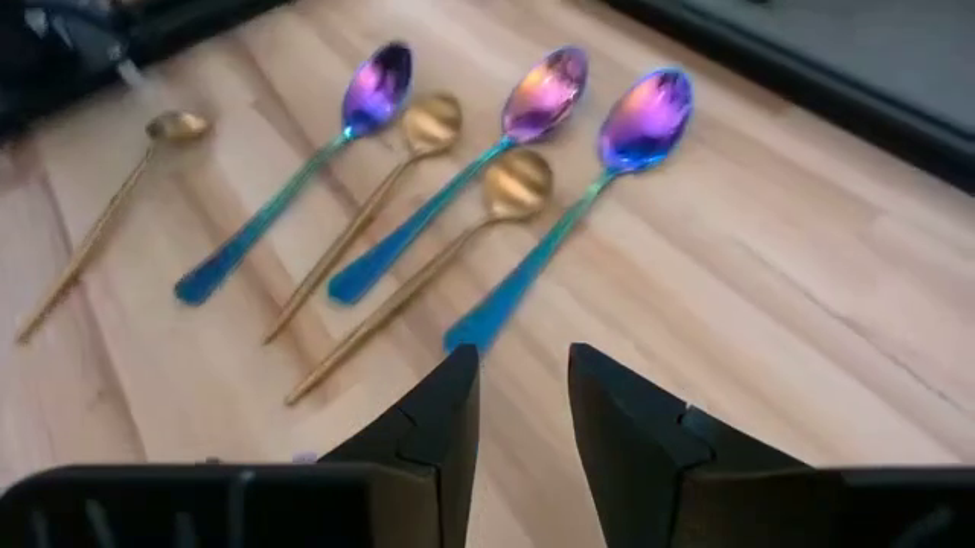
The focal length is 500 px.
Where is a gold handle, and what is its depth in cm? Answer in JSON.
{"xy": [374, 203], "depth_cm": 28.3}
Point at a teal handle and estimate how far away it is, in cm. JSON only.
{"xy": [198, 283], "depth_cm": 26.4}
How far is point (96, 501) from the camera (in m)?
0.035
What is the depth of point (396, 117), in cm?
32.5
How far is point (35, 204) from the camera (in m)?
0.312
